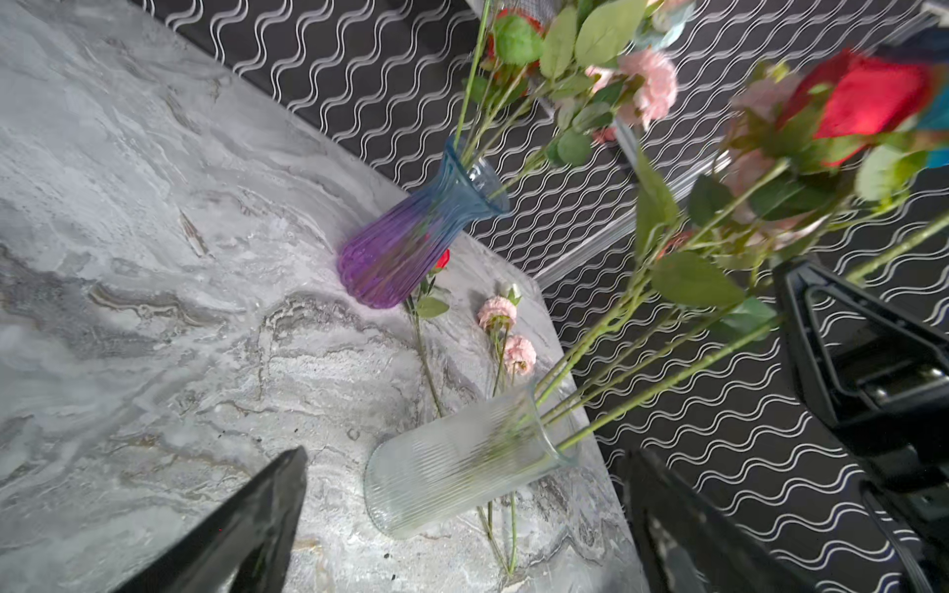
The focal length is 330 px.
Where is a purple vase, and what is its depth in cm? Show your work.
Pixel: (387, 258)
Opposite edges: (356, 299), (488, 165)
Size in the image = sqrt((488 - 356)^2 + (299 - 165)^2) = 188 px
Physical size ≈ 22.7 cm
Depth = focal length * physical size / size in the image = 330 * 22.7 / 188 = 39.8 cm
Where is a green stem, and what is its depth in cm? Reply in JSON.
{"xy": [769, 326], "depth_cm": 20.8}
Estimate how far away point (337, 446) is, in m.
0.33
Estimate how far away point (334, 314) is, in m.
0.40
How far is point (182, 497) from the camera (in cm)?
22.9
